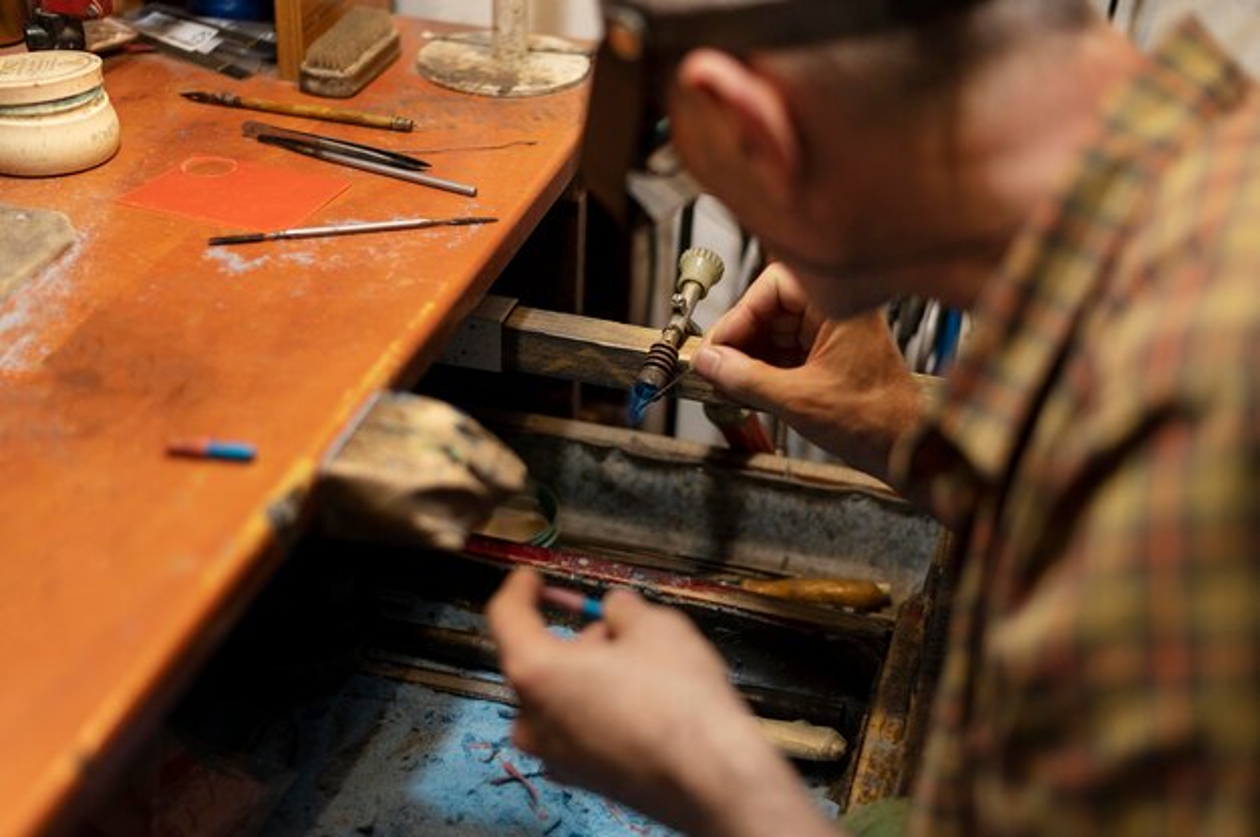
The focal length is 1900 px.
1. How far apart, point to point, are the red paper sheet at (236, 194) and the tweezers at (353, 155) (cm)?
7.9 cm
2. What's the depth to the hand tool with wooden handle at (824, 590) (cm)?
117.9 cm
3. Taking the point at (1150, 681) as the closer one, how much farther is the red paper sheet at (236, 194) (cm)?
37.8 cm
4. Tell me the distance between the camera and the tweezers at (353, 155). I need it in cm.
108.7 cm
5. Let me know the depth of the metal tool on table at (353, 228). I need it in cm.
100.0 cm
